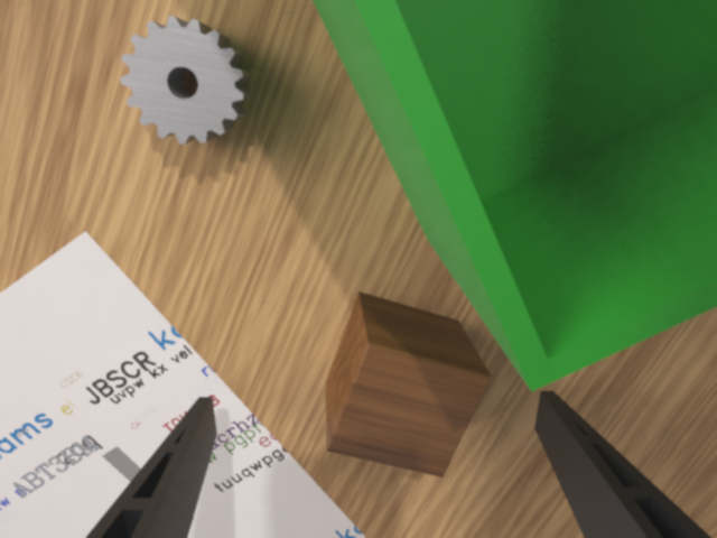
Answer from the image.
Input: From where the camera is, is point (604,370) the more distant one compared to the block at (402,387)? True or false?
Output: true
Input: Which of point (288,36) and point (699,425) is at the front, depth-wise? Reply in plain English.
Output: Point (288,36).
Input: Straight-line distance, the gear at (167,80) to the block at (402,387)? Reply in plain English.
Output: It's about 100 mm.
Input: How far does the gear at (167,80) lie from the point of view of this shot? Reply in plain English.
Output: About 126 mm from the camera.
Input: Calculate the distance from point (699,425) to point (45,382). Reply in plain English.
Output: About 239 mm.
